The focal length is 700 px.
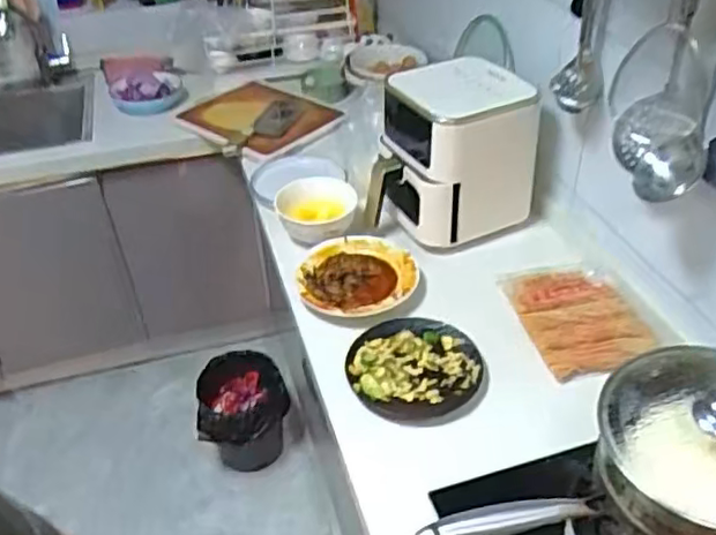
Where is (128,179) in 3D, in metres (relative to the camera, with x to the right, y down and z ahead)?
(-0.705, -0.272, 2.157)

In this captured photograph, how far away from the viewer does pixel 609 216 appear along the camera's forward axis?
134.3 centimetres

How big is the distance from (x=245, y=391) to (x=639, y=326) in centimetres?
117.7

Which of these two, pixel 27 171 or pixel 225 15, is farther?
pixel 225 15

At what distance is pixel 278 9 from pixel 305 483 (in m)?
1.428

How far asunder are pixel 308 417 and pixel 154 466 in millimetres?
592

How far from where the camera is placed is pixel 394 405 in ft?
3.602

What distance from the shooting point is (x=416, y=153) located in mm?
1481

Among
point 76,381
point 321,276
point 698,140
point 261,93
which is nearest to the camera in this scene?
point 698,140

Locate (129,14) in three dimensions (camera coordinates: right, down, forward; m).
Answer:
(-0.818, -0.910, 2.519)

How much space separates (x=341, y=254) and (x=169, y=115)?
942 millimetres

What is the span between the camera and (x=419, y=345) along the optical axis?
1.180m

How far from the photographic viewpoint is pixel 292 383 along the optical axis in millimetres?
2157

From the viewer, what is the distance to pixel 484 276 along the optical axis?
1434mm

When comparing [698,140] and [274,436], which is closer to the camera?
[698,140]

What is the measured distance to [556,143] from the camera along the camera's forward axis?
152.4 cm

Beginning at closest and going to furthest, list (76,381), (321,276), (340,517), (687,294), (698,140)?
(698,140)
(687,294)
(321,276)
(340,517)
(76,381)

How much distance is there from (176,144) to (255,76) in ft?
1.150

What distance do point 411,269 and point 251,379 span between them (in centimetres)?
86.5

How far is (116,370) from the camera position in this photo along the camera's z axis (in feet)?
7.985

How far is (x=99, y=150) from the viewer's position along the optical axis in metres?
2.122

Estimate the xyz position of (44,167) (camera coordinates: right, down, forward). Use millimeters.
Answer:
(-907, -289, 2030)

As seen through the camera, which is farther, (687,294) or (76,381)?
(76,381)
